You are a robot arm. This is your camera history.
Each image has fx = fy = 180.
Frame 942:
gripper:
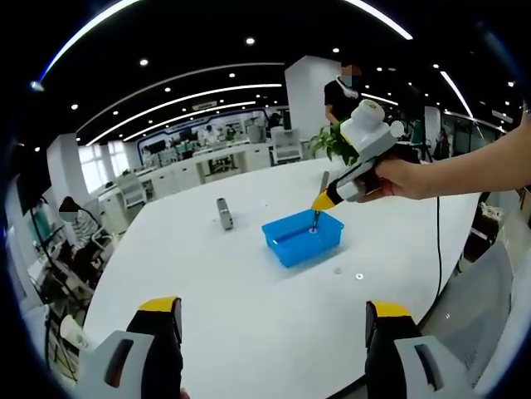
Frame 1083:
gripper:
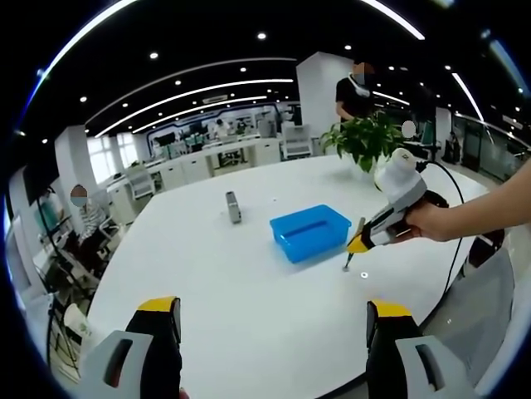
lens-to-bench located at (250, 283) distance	13 inches
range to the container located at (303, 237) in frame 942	18 inches
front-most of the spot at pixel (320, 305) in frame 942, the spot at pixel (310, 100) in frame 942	the spot at pixel (320, 305) in frame 942
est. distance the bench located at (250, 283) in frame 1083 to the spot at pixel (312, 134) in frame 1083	142 inches
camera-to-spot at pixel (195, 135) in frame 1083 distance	179 inches
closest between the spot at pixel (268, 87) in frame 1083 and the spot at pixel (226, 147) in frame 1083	the spot at pixel (226, 147) in frame 1083
